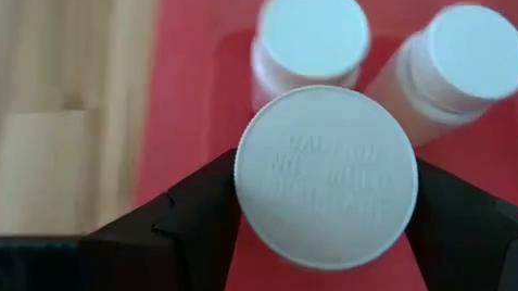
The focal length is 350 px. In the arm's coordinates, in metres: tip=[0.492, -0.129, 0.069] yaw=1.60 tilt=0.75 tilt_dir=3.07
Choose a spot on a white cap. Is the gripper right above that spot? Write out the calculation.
White cap: at (327, 176)
Spot straight below the gripper: (325, 169)
Gap right in the picture ≈ -0.004 m
Gap up in the picture ≈ -0.008 m
Picture right, in the arm's axes = (cos(yaw), sin(yaw)) = (cos(1.60), sin(1.60)) = (-0.029, 1.000)
Picture up, in the arm's axes = (-sin(yaw), cos(yaw)) = (-1.000, -0.029)
Move = gap right × picture right + gap up × picture up = -0.004 × (-0.029, 1.000) + (-0.008) × (-1.000, -0.029) = (0.008, -0.004) m
New position = tip + move = (0.492, -0.129) + (0.008, -0.004) = (0.500, -0.133) m
Distance to move = √(0.008² + (-0.004)²) = 0.009 m
Lined up (within 0.02 m)? 0.009 < 0.02, so yes
